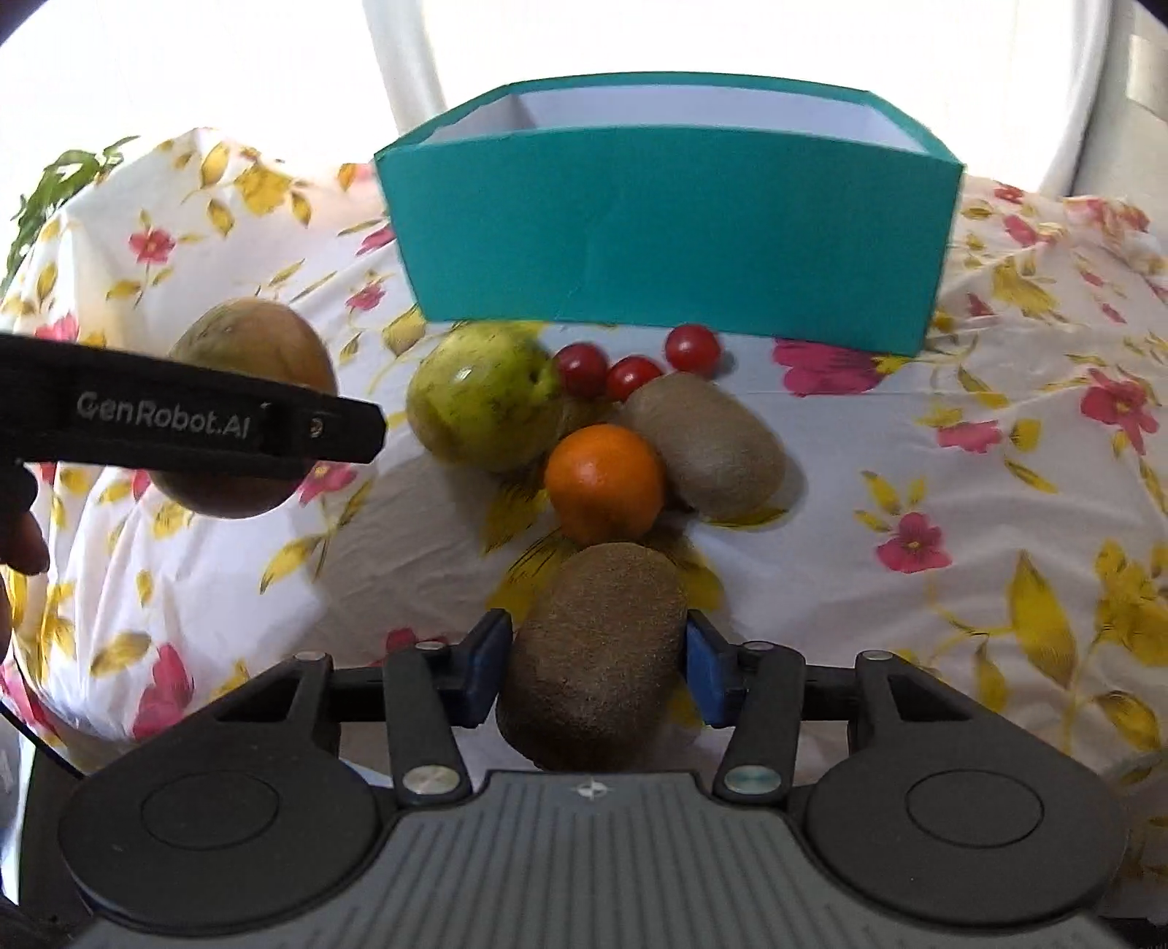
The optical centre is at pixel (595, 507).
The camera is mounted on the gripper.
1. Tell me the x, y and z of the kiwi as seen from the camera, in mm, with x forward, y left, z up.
(109, -1, -32)
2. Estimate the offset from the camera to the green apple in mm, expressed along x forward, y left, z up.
(181, 38, 32)
